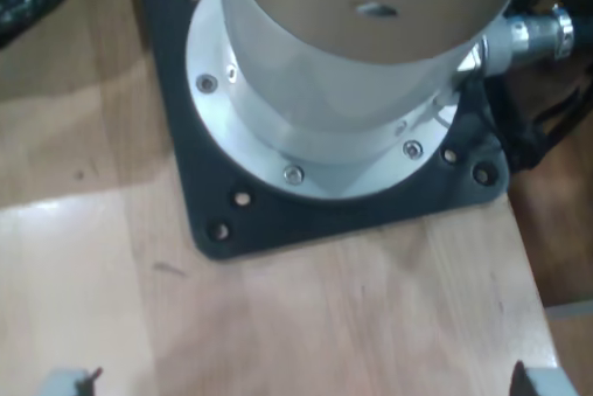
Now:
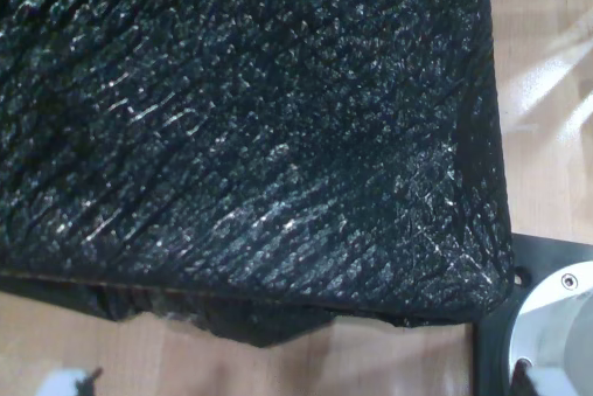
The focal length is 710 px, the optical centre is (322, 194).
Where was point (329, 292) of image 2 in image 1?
out of view
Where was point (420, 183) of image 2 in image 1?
out of view
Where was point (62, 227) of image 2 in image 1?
out of view
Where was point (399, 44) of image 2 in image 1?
out of view
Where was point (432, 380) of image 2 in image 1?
[118, 132]
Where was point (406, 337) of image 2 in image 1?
[78, 96]
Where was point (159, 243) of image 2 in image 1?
out of view
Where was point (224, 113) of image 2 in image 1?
out of view
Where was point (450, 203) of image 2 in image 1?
out of view
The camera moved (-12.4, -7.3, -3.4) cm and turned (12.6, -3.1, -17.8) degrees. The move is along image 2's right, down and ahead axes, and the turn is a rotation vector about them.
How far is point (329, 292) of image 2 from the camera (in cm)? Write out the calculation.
In image 1: out of view, so can't triangulate
Estimated depth ≈ 25.8 cm
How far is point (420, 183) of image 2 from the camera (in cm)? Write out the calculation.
In image 1: out of view, so can't triangulate
Estimated depth ≈ 28.1 cm
